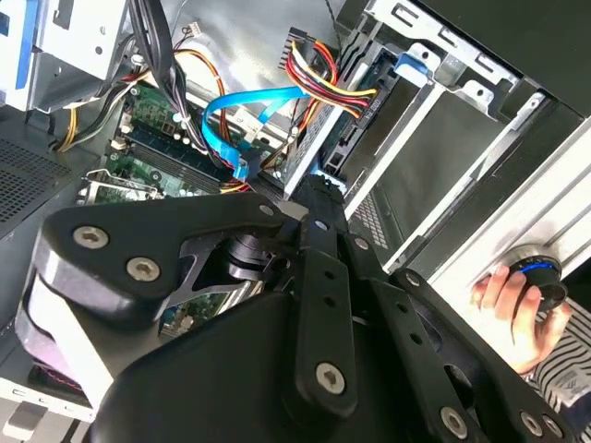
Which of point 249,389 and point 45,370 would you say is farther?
point 45,370

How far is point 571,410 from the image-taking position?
0.615 meters

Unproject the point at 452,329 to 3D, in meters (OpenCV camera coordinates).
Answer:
(0.045, 0.031, 0.102)

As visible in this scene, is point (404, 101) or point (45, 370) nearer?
point (404, 101)

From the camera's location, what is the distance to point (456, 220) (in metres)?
0.210

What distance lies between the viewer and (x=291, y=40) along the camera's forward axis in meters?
0.199

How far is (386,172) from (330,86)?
18.5cm

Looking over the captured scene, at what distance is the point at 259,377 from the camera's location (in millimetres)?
65

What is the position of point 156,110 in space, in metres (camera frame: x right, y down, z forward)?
(-0.128, -0.102, 0.340)

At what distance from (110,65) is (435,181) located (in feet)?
0.732

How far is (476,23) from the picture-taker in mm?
157

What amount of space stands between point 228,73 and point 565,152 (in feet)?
1.134

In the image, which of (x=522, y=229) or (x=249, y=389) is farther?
(x=522, y=229)

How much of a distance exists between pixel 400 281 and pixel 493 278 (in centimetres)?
37.7

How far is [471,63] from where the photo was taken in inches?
6.73

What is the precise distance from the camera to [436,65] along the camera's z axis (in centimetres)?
18.1

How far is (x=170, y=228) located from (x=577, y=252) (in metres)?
0.509

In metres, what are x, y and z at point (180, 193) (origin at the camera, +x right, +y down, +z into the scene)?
(-0.115, -0.027, 0.374)

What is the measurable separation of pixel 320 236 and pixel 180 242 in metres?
0.047

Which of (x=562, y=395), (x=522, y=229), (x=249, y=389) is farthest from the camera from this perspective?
(x=562, y=395)

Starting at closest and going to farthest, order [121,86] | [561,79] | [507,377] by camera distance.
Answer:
[507,377] → [561,79] → [121,86]

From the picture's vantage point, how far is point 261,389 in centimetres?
6.3

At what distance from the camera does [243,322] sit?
0.074 metres
